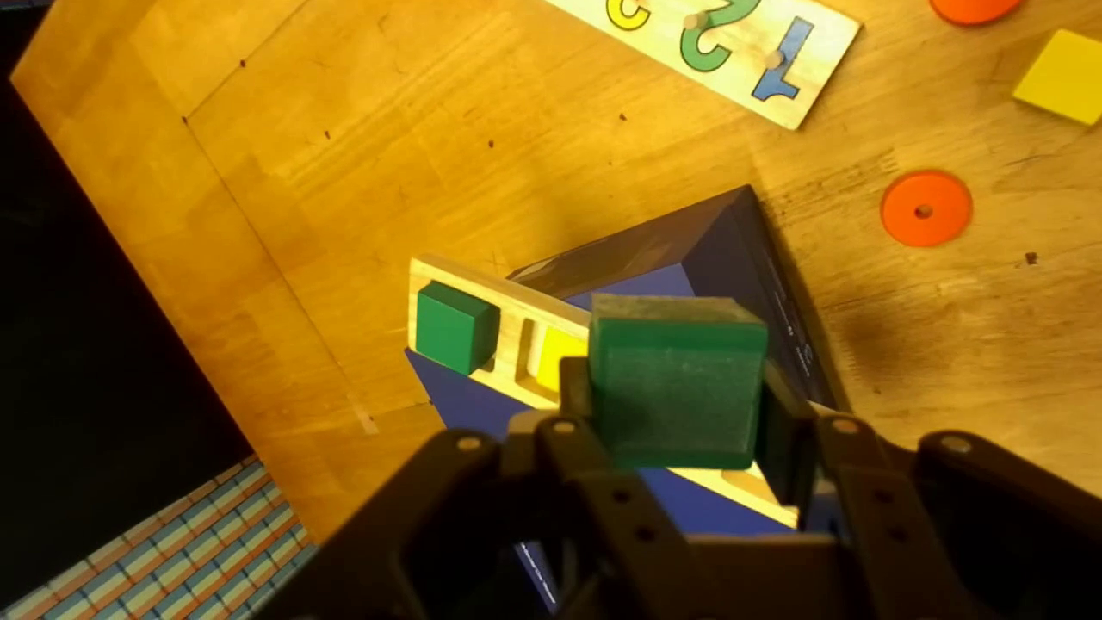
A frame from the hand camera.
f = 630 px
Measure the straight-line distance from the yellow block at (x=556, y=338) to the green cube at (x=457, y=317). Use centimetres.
4 cm
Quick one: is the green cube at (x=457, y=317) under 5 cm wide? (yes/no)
Yes
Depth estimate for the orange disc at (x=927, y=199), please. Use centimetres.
30 cm
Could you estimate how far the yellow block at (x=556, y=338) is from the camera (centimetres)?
28 cm
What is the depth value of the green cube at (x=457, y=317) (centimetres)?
28 cm
